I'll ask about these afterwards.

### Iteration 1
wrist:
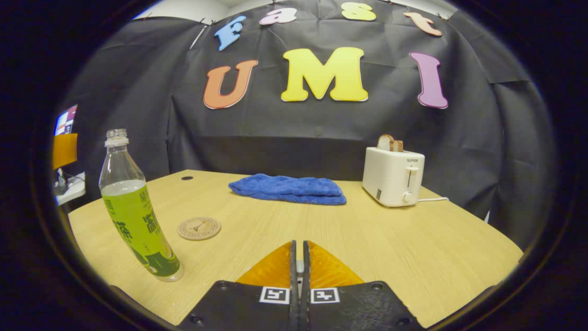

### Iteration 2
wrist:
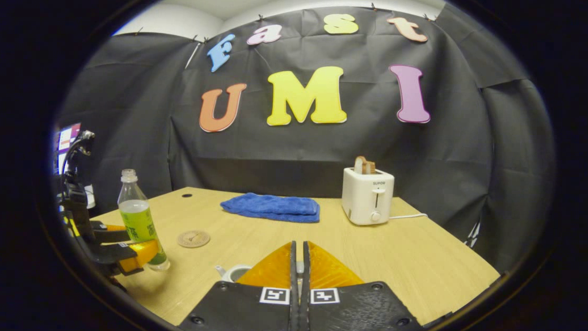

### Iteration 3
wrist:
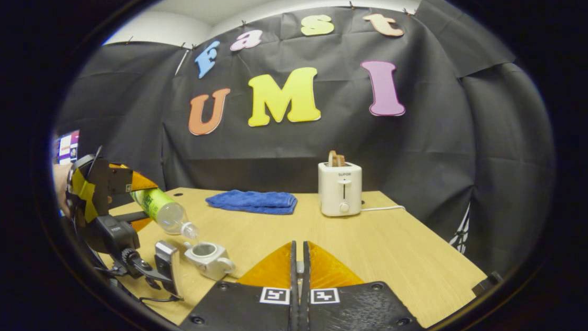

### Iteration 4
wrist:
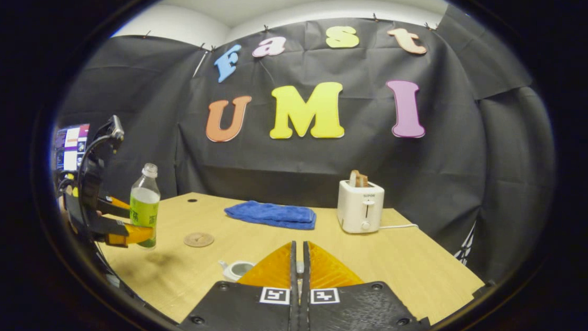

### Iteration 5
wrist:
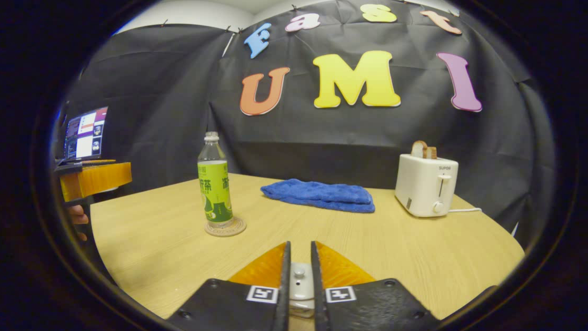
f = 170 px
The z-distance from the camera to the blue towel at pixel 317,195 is 486 millimeters.
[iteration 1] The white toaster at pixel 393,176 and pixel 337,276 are 374 millimeters apart.
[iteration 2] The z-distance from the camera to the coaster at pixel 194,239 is 336 millimeters.
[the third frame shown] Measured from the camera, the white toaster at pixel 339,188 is 457 millimeters away.
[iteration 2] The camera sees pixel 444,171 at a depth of 498 millimeters.
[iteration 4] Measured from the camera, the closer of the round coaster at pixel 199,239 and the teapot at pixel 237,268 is the teapot.
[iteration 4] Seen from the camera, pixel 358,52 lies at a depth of 650 millimeters.
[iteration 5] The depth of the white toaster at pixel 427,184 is 299 millimeters.
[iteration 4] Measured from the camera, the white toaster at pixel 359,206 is 455 millimeters away.
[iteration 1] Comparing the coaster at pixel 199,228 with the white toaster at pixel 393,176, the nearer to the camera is the coaster.
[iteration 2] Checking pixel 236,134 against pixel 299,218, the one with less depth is pixel 299,218.
